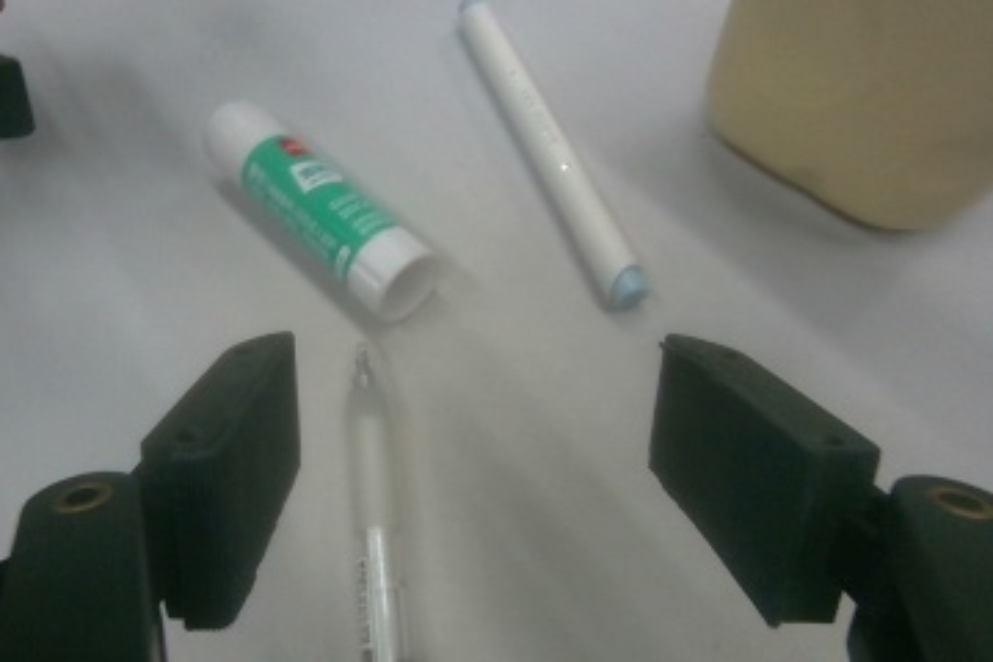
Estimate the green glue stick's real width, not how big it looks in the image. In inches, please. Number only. 0.9
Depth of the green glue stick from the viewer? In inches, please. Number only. 6.6
